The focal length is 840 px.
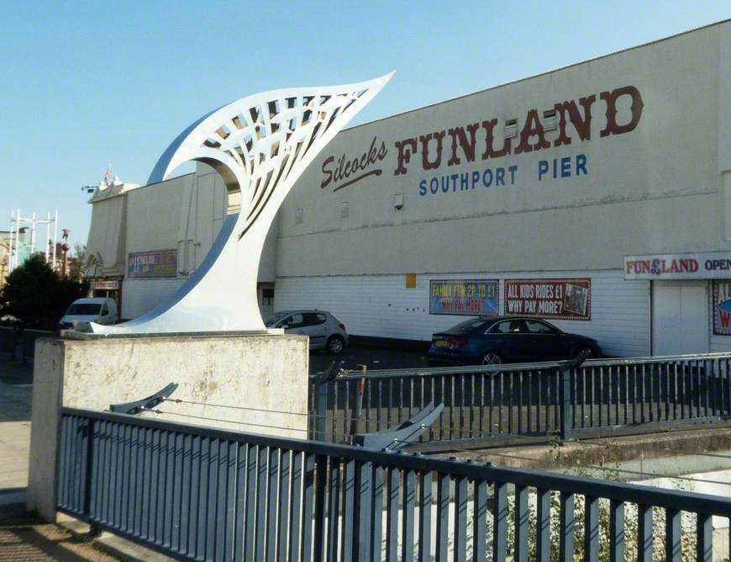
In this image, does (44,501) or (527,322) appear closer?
(44,501)

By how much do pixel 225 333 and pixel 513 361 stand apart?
13.1 metres

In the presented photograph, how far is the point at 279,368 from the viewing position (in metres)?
8.13

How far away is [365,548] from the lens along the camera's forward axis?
14.3 ft

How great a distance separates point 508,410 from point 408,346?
65.2 ft

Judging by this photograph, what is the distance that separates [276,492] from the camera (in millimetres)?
4959

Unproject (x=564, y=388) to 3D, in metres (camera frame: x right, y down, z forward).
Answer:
(2.27, 1.22, 9.54)

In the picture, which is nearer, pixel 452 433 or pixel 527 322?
pixel 452 433

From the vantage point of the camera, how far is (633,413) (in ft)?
33.7

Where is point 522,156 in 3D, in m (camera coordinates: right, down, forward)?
(4.72, -3.76, 25.05)

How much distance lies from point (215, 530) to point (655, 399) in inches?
274

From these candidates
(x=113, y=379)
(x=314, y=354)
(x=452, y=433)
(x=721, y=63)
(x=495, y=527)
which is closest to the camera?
(x=495, y=527)

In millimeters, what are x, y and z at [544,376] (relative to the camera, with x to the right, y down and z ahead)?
(2176, 1160, 10187)

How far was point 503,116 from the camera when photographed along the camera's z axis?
2565cm

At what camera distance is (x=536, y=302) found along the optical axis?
977 inches

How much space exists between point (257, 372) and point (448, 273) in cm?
2027

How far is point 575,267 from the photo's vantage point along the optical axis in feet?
76.6

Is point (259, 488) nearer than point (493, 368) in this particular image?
Yes

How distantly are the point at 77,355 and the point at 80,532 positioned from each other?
1.43 meters

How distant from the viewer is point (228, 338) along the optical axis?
25.8ft

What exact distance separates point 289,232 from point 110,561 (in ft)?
101

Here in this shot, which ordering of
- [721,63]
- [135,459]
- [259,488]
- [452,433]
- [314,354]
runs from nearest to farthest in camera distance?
[259,488]
[135,459]
[452,433]
[721,63]
[314,354]

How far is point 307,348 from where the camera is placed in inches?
332
